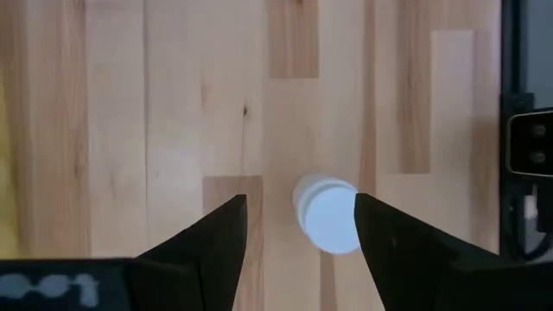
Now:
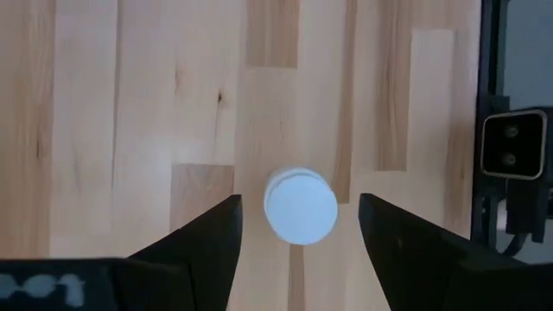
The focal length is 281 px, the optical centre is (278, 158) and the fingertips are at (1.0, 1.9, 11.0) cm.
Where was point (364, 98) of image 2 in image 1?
[386, 104]
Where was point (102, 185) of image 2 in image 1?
[137, 198]
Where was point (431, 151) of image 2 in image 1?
[455, 153]
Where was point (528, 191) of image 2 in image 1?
out of view
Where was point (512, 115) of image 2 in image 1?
[538, 113]
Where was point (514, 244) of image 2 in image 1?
[545, 242]
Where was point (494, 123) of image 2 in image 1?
[519, 123]
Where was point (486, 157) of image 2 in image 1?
[513, 157]
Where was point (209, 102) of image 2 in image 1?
[235, 115]
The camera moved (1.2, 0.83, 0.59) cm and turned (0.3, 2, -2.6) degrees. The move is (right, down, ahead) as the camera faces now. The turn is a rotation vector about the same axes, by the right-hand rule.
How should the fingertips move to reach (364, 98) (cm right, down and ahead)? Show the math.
In image 1: (386, 104)
Lens distortion: small
Corrected for the turn = (386, 104) rotated by (-0.3, -2, 2.6) degrees = (377, 111)
Parallax in x = 377 - 364 = 13 px
Pixels from centre = 377 - 278 = 99 px
Depth = (focal length * move right - pixels from centre * move ahead) / parallax = (281 * 1.2 - 99 * 0.59) / 13 = (337.2 - 58.41) / 13 = 278.79 / 13 = 21.4 cm
Right of the camera = (x - centre x) * depth / focal length = (364 - 278) * 21.4 / 281 = 6.5 cm
Down from the camera = (y - centre y) * depth / focal length = (98 - 158) * 21.4 / 281 = -4.6 cm
From the fingertips = (right, down, depth) - fingertips = (6.5, -4.6, 21.4) - (1.0, 1.9, 11.0) = (5.5, -6.5, 10.4) cm
Between the fingers? no
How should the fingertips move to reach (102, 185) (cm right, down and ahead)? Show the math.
In image 1: (137, 198)
Lens distortion: small
Corrected for the turn = (137, 198) rotated by (-0.3, -2, 2.6) degrees = (123, 193)
Parallax in x = 123 - 102 = 21 px
Pixels from centre = 123 - 278 = -155 px
Depth = (focal length * move right - pixels from centre * move ahead) / parallax = (281 * 1.2 - (-155) * 0.59) / 21 = (337.2 - (-91.45)) / 21 = 428.65 / 21 = 20.4 cm
Right of the camera ~ -13.0 cm
Down from the camera ~ 2.0 cm
From the fingertips = (right, down, depth) - fingertips = (-13.0, 2.0, 20.4) - (1.0, 1.9, 11.0) = (-14.0, 0.1, 9.4) cm
Between the fingers? no
